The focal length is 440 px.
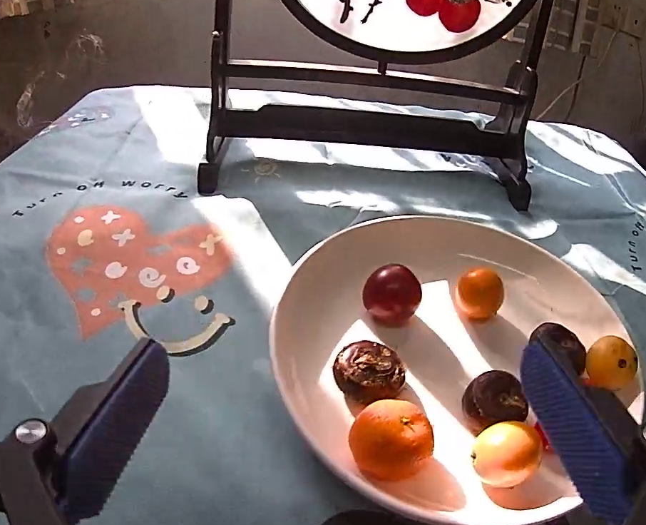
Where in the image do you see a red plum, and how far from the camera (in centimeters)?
(391, 293), 28.8 centimeters

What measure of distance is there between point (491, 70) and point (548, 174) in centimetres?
63.4

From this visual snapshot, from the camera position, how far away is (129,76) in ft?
3.236

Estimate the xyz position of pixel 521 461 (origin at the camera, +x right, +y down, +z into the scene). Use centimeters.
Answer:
(9.9, 10.5, 19.2)

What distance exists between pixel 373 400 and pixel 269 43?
0.952 m

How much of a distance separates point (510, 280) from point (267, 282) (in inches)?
7.87

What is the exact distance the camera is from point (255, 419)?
0.801ft

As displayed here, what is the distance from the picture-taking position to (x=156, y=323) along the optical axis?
286 mm

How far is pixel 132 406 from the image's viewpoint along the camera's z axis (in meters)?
0.094

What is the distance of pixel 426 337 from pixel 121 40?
105.3 cm

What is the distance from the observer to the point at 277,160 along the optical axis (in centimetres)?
47.5

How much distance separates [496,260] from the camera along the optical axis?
1.158ft

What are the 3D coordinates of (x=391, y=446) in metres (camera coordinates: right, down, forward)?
(0.032, 0.089, 0.197)

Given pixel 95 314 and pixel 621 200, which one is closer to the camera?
pixel 95 314

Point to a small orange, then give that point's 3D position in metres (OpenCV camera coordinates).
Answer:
(480,292), at (0.112, 0.023, 0.299)

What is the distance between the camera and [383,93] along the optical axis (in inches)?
37.23

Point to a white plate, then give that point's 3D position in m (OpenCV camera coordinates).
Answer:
[315,292], at (-0.005, 0.020, 0.301)

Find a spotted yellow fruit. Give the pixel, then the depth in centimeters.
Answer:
(612,361), 23.6 centimeters

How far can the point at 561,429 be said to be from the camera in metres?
0.088

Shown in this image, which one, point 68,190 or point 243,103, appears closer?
point 68,190

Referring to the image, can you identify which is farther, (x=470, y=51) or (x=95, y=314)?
(x=470, y=51)
